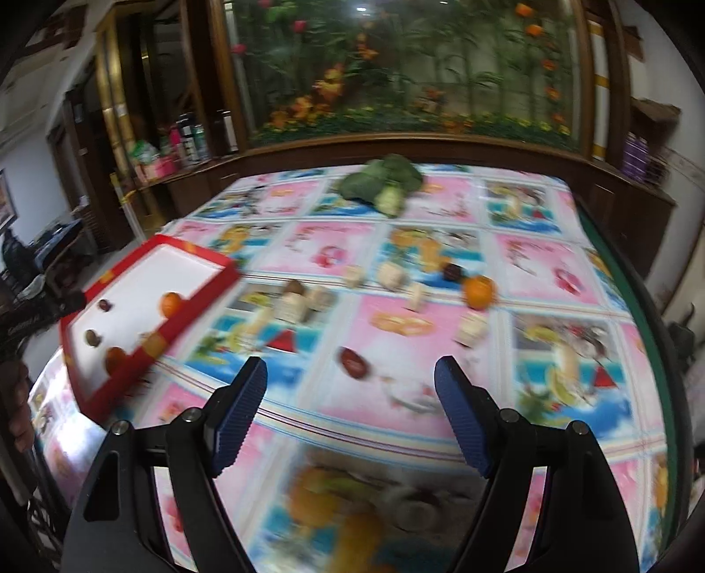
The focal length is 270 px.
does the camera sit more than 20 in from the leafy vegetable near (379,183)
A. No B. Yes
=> A
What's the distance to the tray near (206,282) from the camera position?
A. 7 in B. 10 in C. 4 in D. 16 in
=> B
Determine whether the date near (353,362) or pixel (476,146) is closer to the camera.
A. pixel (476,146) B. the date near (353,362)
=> B
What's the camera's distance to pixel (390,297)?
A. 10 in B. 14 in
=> A
